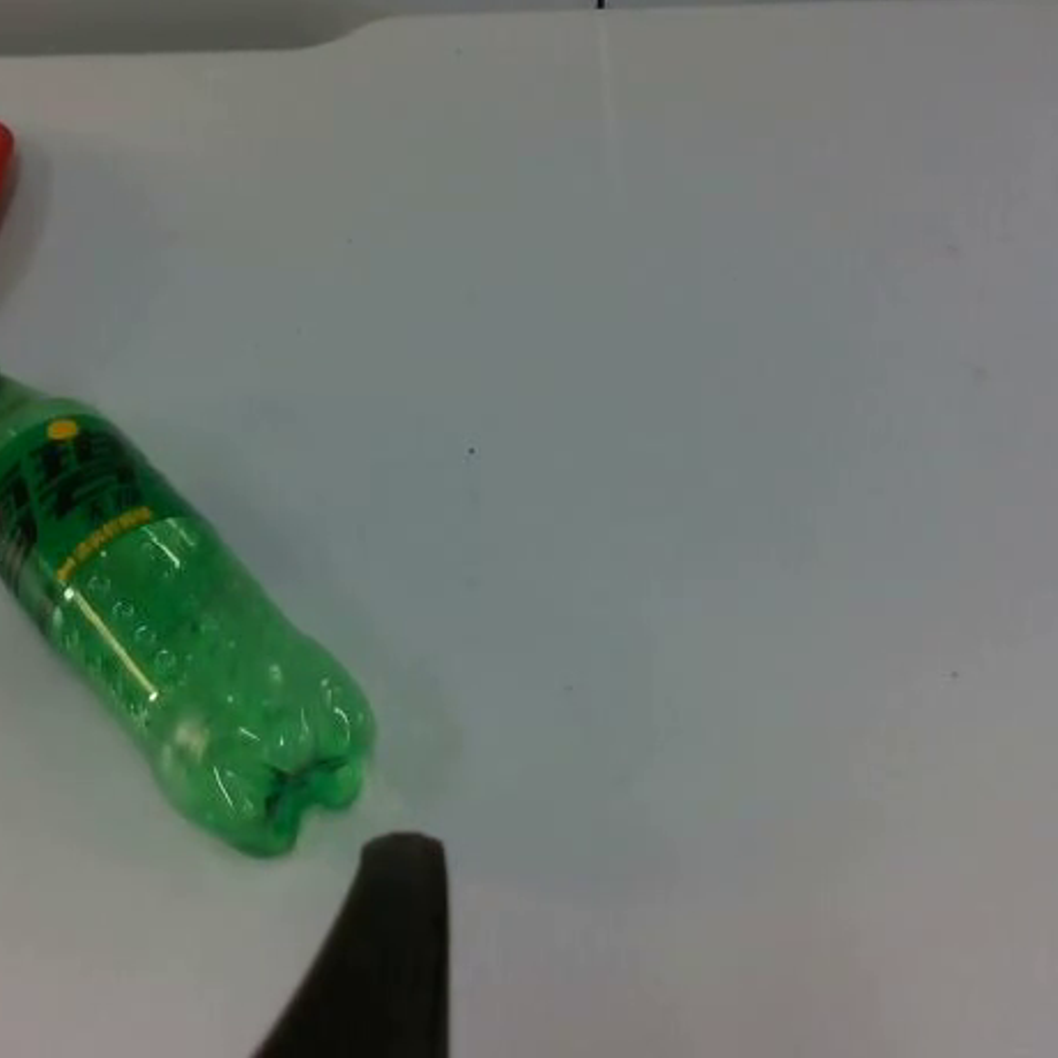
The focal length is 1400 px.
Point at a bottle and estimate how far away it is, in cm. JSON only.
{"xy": [251, 725], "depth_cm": 40.7}
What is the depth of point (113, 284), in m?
0.602
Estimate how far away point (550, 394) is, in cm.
54.8
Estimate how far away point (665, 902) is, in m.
0.412
